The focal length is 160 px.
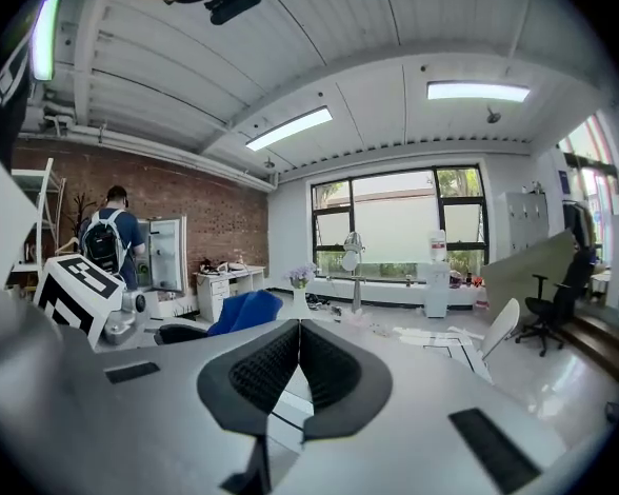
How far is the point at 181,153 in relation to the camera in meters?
1.544

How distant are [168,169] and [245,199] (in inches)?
60.83

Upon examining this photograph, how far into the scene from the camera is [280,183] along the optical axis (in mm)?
3447

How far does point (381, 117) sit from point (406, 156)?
35.63 inches

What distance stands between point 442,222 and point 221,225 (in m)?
3.808

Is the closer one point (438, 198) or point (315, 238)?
point (438, 198)

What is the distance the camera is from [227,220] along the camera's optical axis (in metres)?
2.691

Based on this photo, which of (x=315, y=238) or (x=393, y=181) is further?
(x=315, y=238)

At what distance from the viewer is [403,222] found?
2597 mm

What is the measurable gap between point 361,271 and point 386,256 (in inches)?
21.61

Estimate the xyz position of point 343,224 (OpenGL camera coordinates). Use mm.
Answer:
(682, 449, -3121)

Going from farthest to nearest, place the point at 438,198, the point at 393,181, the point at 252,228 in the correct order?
1. the point at 252,228
2. the point at 393,181
3. the point at 438,198

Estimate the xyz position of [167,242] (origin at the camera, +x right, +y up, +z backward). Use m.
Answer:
(-1.344, 0.040, -1.208)

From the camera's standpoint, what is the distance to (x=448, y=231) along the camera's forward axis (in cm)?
221.5

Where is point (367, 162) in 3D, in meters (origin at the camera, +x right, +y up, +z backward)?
(1.045, 1.495, -2.550)

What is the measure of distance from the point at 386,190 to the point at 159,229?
3.393m

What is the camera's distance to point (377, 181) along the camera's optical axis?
2.782 m

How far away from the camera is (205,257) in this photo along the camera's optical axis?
232.2 centimetres

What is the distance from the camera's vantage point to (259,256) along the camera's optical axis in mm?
3390

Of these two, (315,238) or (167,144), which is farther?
(315,238)

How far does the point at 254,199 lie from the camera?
10.670ft

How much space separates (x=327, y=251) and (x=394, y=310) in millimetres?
1669

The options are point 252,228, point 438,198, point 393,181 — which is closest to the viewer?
point 438,198
